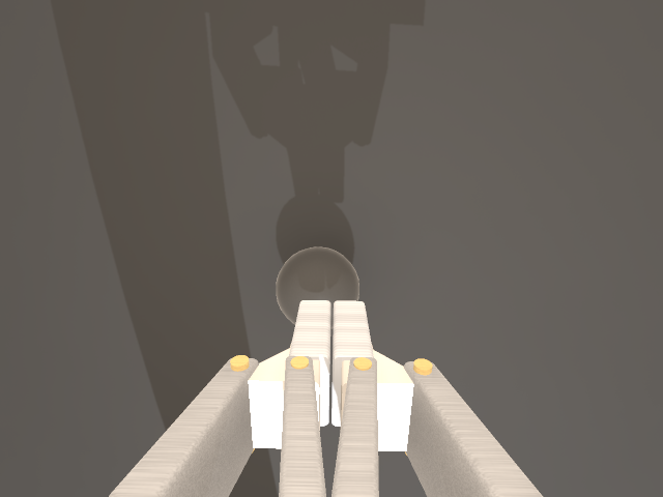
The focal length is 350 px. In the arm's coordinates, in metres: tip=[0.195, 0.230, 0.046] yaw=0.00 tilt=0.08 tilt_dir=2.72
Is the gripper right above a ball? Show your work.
Ball: pixel (315, 280)
Where the gripper would land: (335, 303)
Gap right in the picture ~ -0.009 m
Gap up in the picture ~ 0.010 m
Picture right, in the arm's axes = (cos(yaw), sin(yaw)) = (cos(0.00), sin(0.00)) = (1.000, 0.000)
Picture up, in the arm's axes = (-sin(yaw), cos(yaw)) = (0.000, 1.000)
Move = gap right * picture right + gap up * picture up = -0.009 * (1.000, 0.000) + 0.010 * (0.000, 1.000) = (-0.009, 0.010) m
Goal = tip + move = (0.195, 0.230) + (-0.009, 0.010) = (0.186, 0.240) m
Distance to move = sqrt((-0.009)**2 + 0.010**2) = 0.013 m
Lined up (within 0.02 m)? 0.013 < 0.02, so yes
